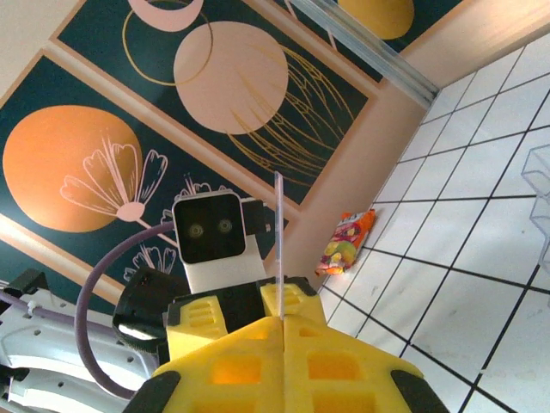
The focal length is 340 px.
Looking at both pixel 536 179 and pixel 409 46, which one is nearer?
pixel 536 179

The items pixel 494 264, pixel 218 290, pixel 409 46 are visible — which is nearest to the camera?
pixel 218 290

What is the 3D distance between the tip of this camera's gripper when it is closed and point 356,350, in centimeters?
2.8

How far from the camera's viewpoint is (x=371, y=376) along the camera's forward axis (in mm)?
61

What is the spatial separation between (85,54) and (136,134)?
193 millimetres

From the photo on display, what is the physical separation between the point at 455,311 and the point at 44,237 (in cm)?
72.6

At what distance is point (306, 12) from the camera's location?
765 mm

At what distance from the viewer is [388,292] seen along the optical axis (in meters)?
0.480

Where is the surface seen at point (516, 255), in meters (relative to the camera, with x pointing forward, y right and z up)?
(0.329, 0.237, -0.045)

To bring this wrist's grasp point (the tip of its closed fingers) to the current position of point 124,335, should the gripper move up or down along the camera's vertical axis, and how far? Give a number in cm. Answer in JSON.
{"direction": "down", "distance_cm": 6.4}

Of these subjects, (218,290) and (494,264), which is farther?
(494,264)

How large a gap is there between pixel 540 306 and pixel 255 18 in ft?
2.424

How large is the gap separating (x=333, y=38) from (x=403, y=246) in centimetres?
52.9

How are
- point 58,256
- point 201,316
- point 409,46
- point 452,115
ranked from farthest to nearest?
point 409,46 → point 58,256 → point 452,115 → point 201,316

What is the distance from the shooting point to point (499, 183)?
40.8 cm

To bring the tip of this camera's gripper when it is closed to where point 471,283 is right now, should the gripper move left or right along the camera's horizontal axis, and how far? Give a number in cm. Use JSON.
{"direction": "right", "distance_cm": 20.8}

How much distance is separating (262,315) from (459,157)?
45.1 cm

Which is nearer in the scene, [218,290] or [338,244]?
[218,290]

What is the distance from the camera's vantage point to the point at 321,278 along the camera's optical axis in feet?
2.338

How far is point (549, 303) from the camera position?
27.6 cm

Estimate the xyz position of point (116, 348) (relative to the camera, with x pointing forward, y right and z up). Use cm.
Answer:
(31.2, -14.7, -12.8)

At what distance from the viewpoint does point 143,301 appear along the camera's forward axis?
0.265 meters

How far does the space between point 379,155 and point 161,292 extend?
0.644 metres

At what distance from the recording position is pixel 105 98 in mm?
698

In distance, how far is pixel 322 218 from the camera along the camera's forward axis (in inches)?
30.04

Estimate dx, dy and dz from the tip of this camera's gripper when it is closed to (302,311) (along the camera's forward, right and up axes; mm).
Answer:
(57, 10, -10)

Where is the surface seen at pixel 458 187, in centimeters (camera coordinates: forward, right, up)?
(47.8, 26.0, 3.3)
